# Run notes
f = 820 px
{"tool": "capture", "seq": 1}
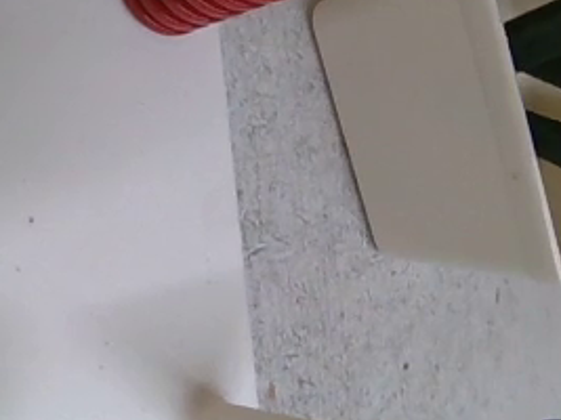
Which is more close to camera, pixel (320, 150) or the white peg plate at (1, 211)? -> The nearer to the camera, of pixel (320, 150) and the white peg plate at (1, 211), is the white peg plate at (1, 211).
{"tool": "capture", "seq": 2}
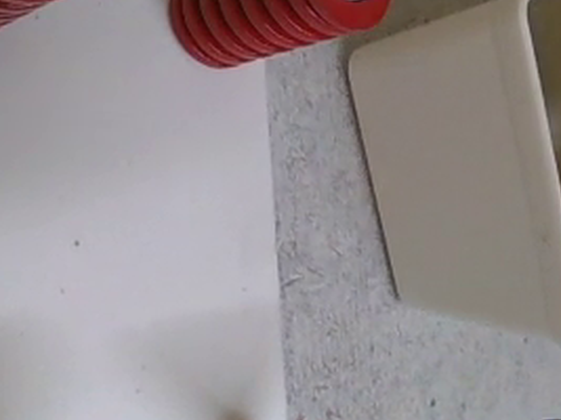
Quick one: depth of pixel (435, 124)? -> The picture puts pixel (435, 124) at a depth of 10.2 in.
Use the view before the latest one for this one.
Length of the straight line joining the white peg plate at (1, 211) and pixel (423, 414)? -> The white peg plate at (1, 211) and pixel (423, 414) sit about 7.5 in from each other.
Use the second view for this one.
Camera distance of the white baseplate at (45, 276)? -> The white baseplate at (45, 276) appears at a camera distance of 7.7 in.
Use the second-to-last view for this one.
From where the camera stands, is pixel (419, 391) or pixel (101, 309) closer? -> Of the two, pixel (419, 391) and pixel (101, 309), the one nearest the camera is pixel (101, 309).
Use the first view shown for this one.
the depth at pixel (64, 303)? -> Along the camera's viewing axis, pixel (64, 303) is 8.0 in out.
